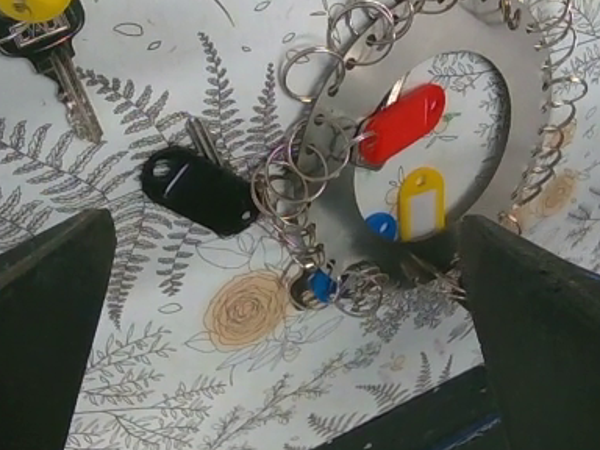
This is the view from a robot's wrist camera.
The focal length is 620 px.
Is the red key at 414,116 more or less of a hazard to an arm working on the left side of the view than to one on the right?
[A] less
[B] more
A
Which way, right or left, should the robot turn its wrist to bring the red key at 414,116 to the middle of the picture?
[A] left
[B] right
B
